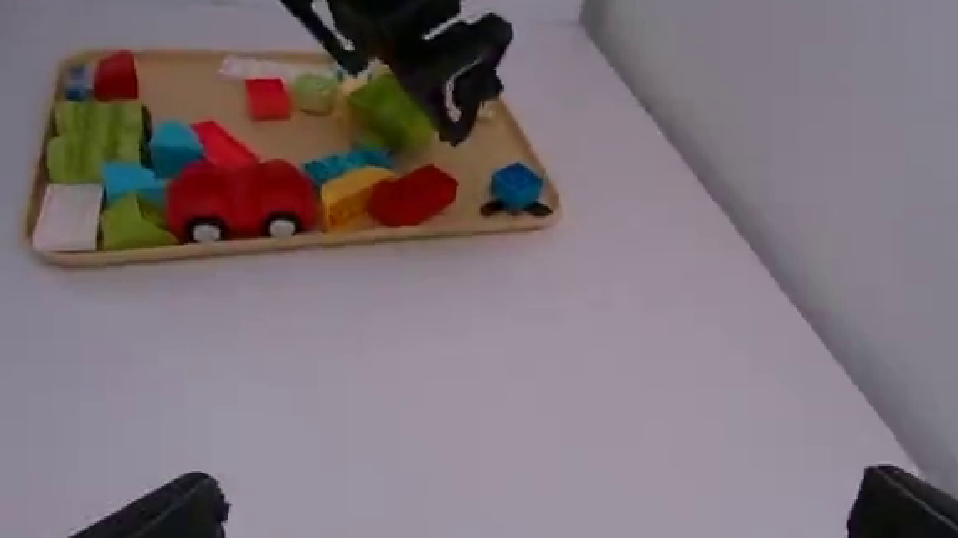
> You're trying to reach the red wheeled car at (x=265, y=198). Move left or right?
Left
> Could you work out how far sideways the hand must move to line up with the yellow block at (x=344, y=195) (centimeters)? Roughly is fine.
Left 14 centimeters
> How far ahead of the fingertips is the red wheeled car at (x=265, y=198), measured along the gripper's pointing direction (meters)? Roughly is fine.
0.35 meters
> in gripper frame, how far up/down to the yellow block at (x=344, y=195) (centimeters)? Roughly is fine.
Down 9 centimeters
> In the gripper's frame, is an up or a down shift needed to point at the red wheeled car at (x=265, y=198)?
Down
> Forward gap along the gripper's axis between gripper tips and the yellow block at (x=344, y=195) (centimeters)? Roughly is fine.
37 centimeters
